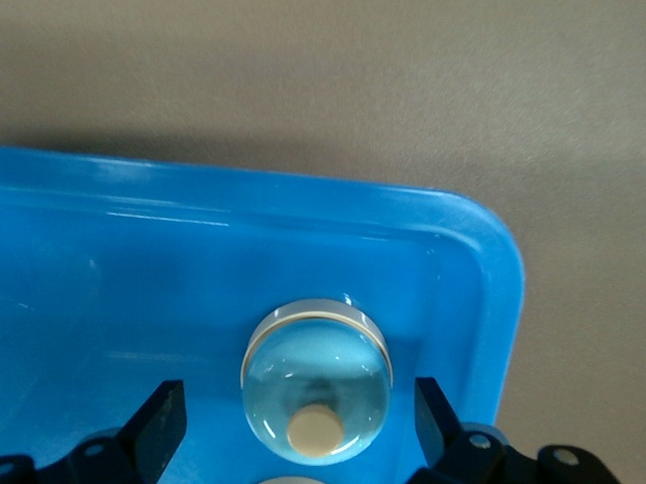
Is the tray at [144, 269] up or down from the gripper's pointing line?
up
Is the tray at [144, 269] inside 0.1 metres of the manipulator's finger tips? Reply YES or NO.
YES
